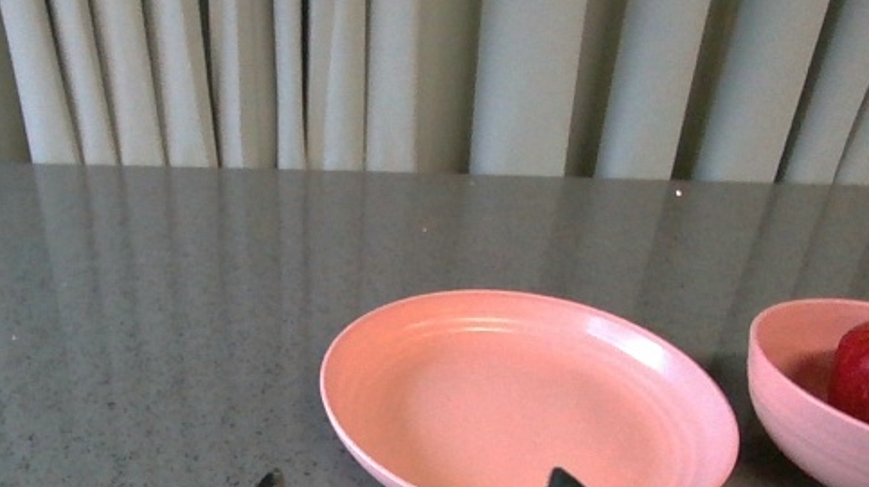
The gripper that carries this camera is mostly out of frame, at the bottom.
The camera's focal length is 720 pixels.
The arm's lateral step to align the jaws with the plate at [459, 394] is 56 millimetres to the right.
Relative to the end effector, the bowl at [848, 453] falls on the right.
Ignoring sideways offset, the bowl at [848, 453] is ahead of the fingertips along the gripper's pointing direction by 142 millimetres.
The remaining forward travel before the fingers are even with the plate at [459, 394] is 234 millimetres.
